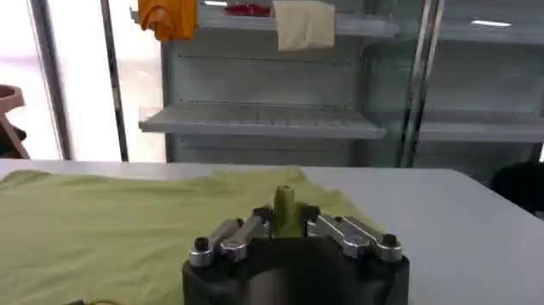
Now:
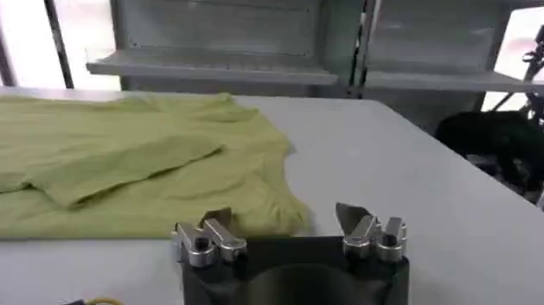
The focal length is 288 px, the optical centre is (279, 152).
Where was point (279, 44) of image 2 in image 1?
[321, 96]
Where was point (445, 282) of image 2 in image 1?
out of view
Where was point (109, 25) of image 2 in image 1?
[159, 83]
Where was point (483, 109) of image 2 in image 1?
[541, 159]
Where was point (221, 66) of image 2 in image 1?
[267, 121]
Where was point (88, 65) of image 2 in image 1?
[140, 123]
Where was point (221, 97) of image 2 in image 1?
[290, 171]
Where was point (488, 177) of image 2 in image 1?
out of view
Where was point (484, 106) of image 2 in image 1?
[542, 157]
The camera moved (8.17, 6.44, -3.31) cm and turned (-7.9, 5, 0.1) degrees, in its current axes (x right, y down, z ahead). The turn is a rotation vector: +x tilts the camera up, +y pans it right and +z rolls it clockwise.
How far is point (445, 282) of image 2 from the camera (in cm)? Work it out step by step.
In image 1: out of view, so can't triangulate
Estimated depth ≈ 18.9 cm
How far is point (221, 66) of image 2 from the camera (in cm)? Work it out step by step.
In image 1: (267, 121)
Lens distortion: small
Without the rotation = (267, 121) rotated by (7.9, -5, -0.1) degrees = (241, 80)
Disparity in x = 241 - 221 = 20 px
Pixels from centre = 241 - 279 = -38 px
Depth = (focal length * move right - pixels from centre * move ahead) / disparity = (288 * 8.17 - (-38) * (-3.31)) / 20 = (2352.96 - 125.78) / 20 = 2227.18 / 20 = 111.4 cm
